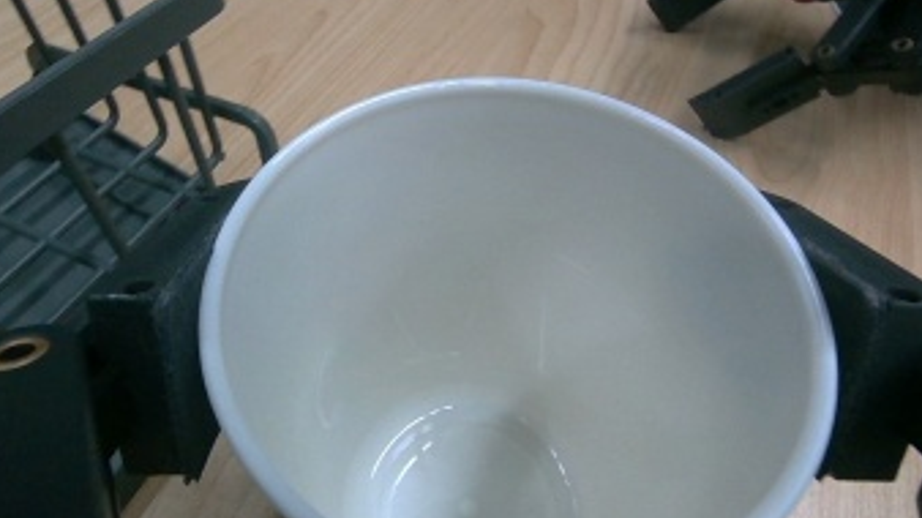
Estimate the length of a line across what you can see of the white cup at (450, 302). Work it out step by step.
True size ≈ 7.4 cm
Opposite edges: (203, 302), (825, 302)
Apparent size = 825 - 203 = 622 px
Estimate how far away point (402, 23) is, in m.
0.30
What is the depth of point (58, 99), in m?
0.10
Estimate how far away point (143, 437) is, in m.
0.07
